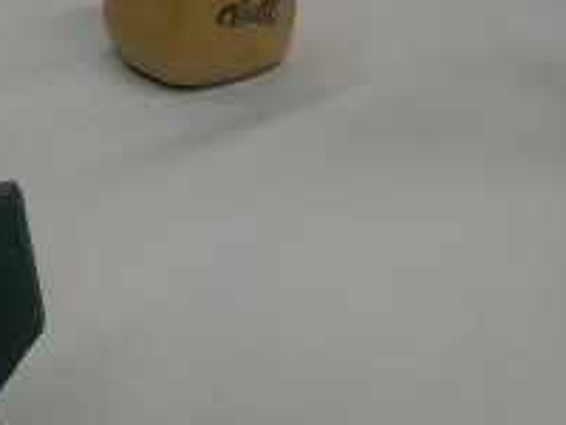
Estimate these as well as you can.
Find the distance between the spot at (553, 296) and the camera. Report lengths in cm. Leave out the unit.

19.7

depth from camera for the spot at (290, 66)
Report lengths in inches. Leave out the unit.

11.8

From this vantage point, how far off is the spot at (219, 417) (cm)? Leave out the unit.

14.8

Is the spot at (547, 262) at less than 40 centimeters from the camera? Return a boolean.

true

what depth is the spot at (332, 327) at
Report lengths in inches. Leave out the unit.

6.9

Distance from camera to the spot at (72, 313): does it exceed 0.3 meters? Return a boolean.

false

